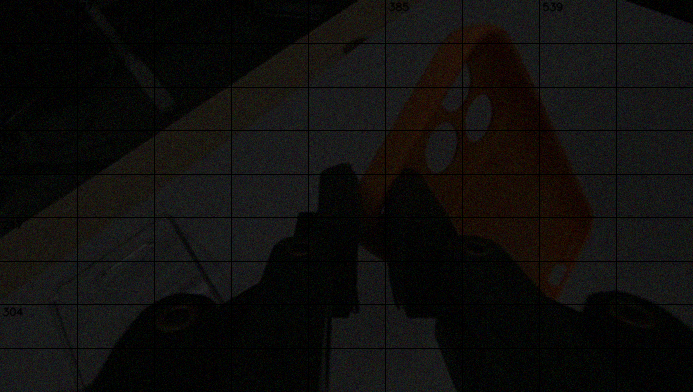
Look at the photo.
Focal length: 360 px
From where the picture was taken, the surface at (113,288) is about 31 cm away.
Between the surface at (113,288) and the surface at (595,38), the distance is 57 cm.
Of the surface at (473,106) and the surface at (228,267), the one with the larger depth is the surface at (473,106).
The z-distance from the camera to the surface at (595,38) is 41 cm.
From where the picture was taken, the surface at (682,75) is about 37 cm away.
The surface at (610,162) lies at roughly 33 cm from the camera.
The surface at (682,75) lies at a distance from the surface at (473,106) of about 22 cm.
